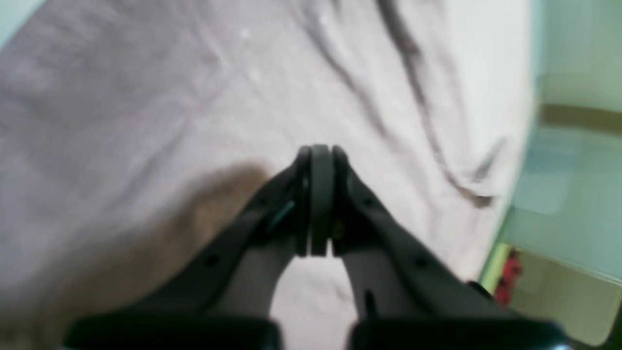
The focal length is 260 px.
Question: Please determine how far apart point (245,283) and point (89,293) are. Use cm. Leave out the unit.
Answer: 7.8

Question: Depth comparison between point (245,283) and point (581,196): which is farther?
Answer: point (581,196)

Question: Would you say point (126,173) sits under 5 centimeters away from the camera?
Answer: No

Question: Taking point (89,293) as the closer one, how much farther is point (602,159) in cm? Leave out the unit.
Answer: 56.8

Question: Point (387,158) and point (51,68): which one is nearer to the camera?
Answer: point (51,68)

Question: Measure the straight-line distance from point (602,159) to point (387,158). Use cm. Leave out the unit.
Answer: 81.6

